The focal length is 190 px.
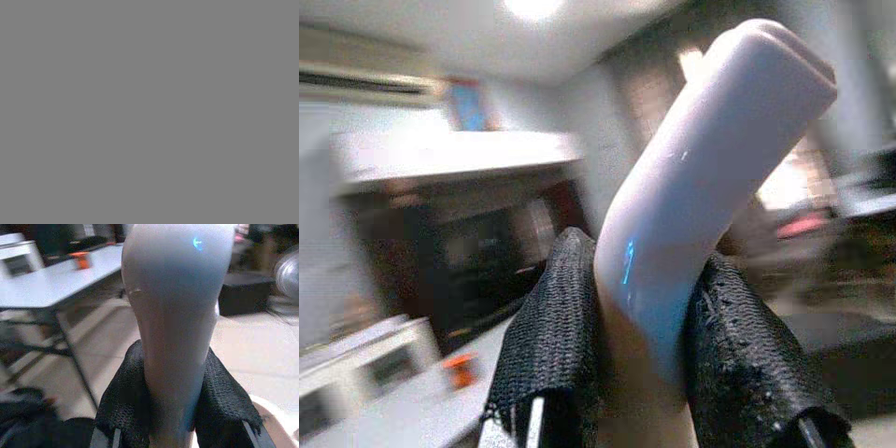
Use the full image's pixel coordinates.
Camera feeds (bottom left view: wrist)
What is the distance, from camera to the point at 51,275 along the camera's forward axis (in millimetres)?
893

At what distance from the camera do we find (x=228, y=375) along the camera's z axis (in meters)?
0.084

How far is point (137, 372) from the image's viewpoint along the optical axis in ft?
0.215

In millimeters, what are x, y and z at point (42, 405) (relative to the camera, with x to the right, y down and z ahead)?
(-505, 314, 890)

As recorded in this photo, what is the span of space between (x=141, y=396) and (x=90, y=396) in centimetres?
82.8

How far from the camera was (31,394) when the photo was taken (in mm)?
914

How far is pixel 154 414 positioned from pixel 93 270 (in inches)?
34.17

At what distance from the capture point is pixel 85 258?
937 millimetres

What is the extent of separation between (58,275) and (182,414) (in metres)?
0.966

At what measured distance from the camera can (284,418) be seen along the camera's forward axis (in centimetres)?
38.4

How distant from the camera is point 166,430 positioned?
0.067 metres

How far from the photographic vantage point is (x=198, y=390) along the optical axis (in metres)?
0.061

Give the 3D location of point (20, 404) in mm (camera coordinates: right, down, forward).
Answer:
(-571, 291, 831)

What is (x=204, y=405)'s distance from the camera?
0.059 meters

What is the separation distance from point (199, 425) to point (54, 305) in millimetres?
583

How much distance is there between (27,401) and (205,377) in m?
1.009

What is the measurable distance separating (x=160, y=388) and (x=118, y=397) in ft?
0.048

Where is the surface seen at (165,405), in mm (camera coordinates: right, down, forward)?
(5, 23, 64)
